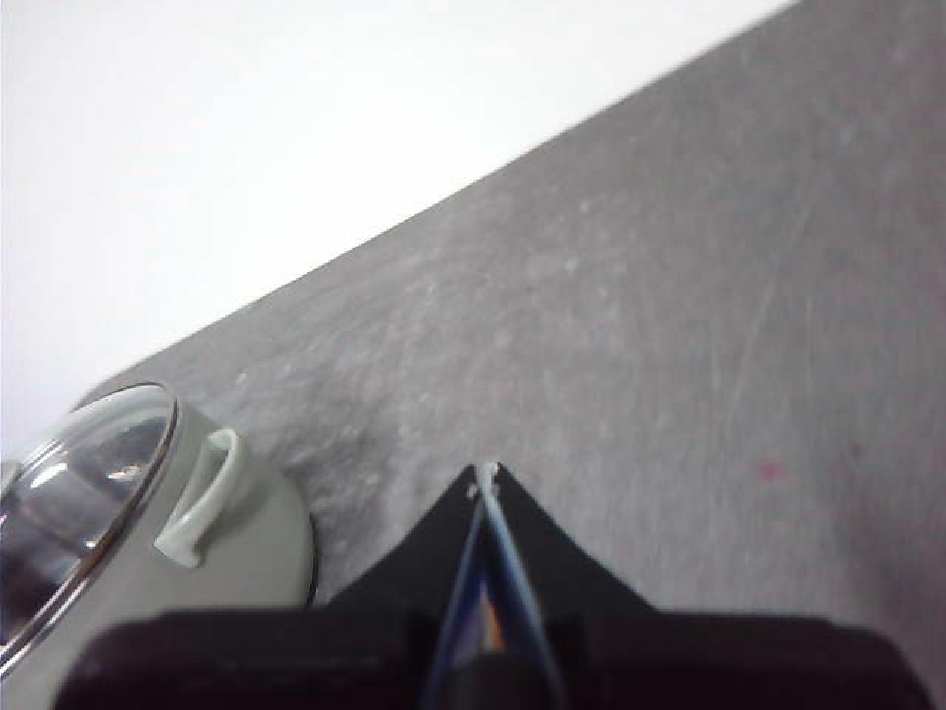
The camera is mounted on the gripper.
Operator: Which side of the lid @ x=70, y=494 would you tap to send it away from the middle of the picture, left or right?
Robot: right
Operator: Would you be wrong to say the lid @ x=70, y=494 is in neither the centre nor the left of the picture?
Robot: yes
Operator: Turned upside down by a half turn, would the image show the pot @ x=142, y=511 in its right half?
Robot: yes
Operator: If only the right half of the picture were kept, would the part of the pot @ x=142, y=511 be cropped out?
Robot: yes
